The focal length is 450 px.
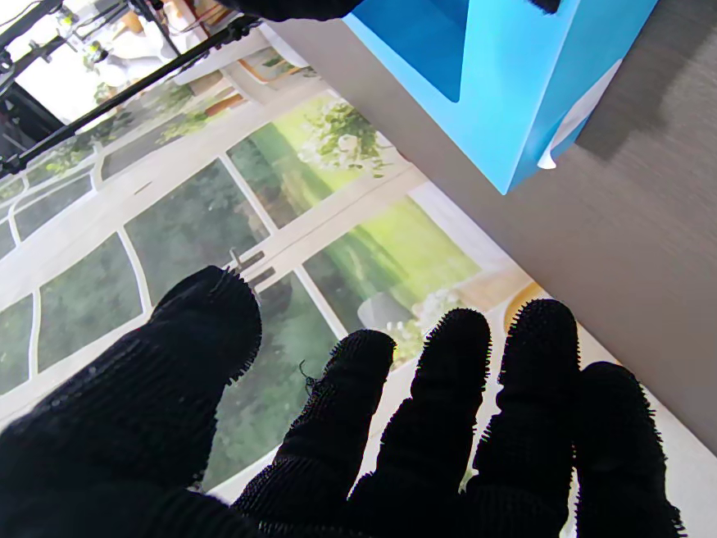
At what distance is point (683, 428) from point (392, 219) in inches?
14.28

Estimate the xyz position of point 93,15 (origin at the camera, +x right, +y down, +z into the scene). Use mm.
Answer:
(-991, -946, 1691)

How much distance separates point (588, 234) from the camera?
0.34 meters

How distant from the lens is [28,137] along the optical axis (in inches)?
109.46

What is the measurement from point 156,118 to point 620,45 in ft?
2.71

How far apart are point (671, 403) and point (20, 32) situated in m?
1.92

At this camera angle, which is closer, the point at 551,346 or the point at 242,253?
the point at 551,346

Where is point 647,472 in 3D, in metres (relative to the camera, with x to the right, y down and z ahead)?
(0.062, 0.044, 0.094)

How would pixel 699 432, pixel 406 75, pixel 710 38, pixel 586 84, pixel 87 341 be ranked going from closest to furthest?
pixel 710 38
pixel 586 84
pixel 406 75
pixel 699 432
pixel 87 341

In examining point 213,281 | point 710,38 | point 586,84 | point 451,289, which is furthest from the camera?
point 451,289

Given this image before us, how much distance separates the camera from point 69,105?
2020 millimetres

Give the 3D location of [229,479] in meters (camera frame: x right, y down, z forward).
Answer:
(-0.128, 0.209, 0.441)

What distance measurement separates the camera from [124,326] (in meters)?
0.57

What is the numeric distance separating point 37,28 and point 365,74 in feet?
5.89

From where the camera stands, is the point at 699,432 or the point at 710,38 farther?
the point at 699,432

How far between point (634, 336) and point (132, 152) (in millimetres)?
799

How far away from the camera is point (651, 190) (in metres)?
0.25

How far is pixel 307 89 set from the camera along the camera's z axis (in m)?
0.76

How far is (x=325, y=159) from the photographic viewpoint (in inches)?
25.74

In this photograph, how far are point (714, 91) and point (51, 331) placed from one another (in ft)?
2.34

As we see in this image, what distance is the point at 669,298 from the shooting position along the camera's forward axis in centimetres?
29.7

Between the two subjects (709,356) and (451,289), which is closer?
(709,356)

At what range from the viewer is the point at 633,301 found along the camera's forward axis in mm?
340
